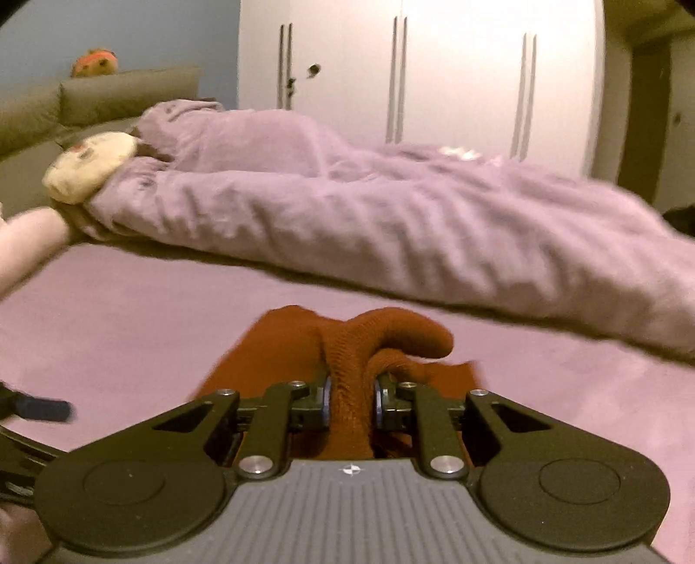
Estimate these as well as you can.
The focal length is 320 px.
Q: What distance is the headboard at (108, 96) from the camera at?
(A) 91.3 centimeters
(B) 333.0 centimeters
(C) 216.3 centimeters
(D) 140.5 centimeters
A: A
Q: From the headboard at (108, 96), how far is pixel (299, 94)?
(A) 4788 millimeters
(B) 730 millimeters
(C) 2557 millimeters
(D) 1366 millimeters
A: D
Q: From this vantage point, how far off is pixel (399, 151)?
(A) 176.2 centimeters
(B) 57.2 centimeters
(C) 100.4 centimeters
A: C
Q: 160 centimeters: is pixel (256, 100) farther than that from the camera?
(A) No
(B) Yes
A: B
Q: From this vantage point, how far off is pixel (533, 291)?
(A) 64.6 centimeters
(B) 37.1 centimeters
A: B
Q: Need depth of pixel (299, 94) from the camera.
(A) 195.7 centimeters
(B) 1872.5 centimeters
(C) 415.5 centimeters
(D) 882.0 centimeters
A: A
